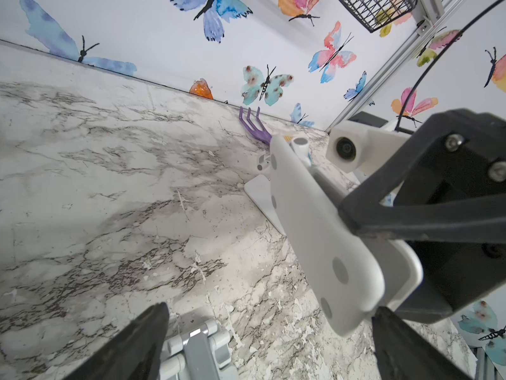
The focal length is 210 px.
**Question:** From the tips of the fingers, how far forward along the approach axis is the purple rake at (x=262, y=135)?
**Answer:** Looks like 0.44 m.

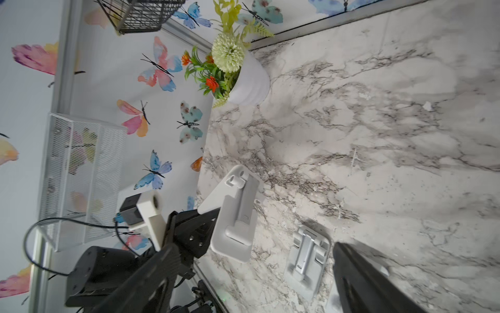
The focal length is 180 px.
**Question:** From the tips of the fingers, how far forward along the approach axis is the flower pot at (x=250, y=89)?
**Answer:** Looks like 0.36 m.

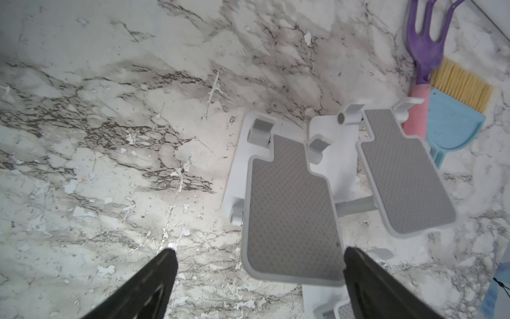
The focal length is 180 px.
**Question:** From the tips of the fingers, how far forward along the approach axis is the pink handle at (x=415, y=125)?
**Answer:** Looks like 0.16 m.

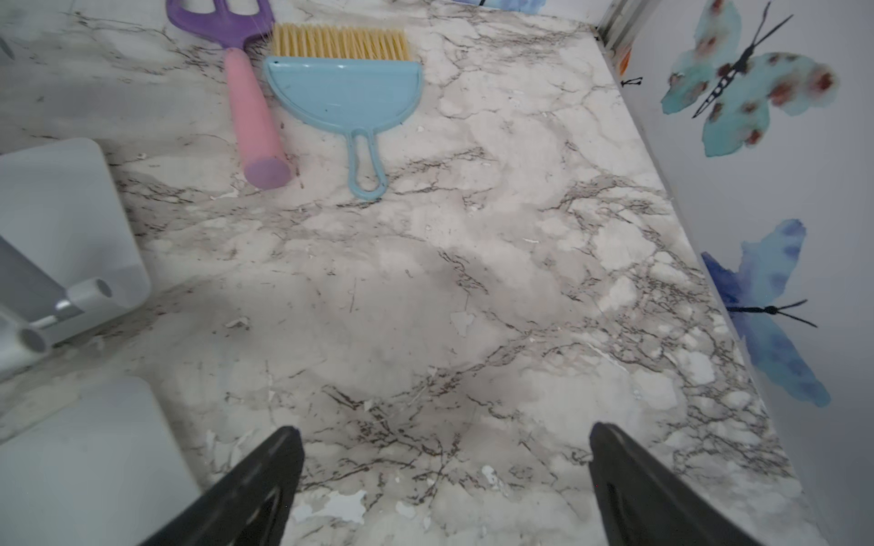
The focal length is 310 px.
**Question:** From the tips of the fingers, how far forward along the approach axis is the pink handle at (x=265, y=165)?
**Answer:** Looks like 0.13 m.

